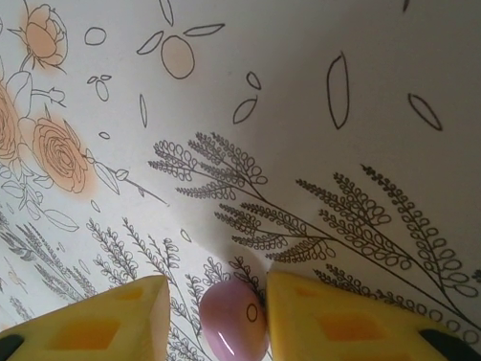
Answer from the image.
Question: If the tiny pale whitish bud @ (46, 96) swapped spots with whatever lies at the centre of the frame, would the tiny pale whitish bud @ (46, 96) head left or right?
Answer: right

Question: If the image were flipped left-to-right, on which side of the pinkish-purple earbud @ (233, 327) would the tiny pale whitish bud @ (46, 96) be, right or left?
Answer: right

